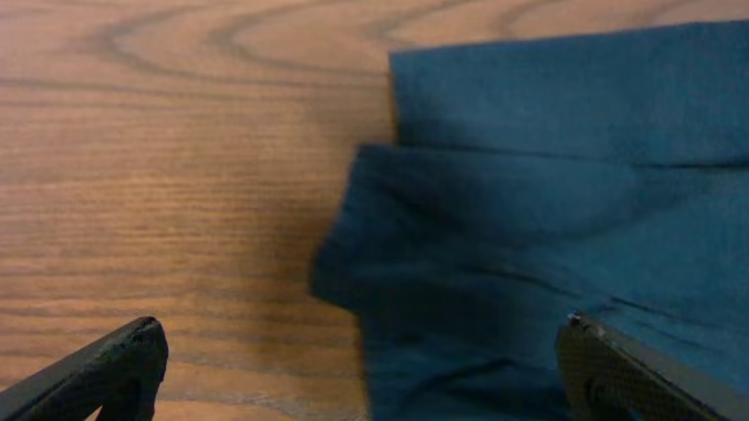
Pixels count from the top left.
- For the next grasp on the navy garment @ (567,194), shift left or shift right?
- right
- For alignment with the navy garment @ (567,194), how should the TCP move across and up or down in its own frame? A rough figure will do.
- right by 12 cm, down by 4 cm
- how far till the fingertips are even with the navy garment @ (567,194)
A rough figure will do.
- 14 cm
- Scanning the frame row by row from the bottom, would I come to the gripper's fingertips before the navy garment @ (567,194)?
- yes
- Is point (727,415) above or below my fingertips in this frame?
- below
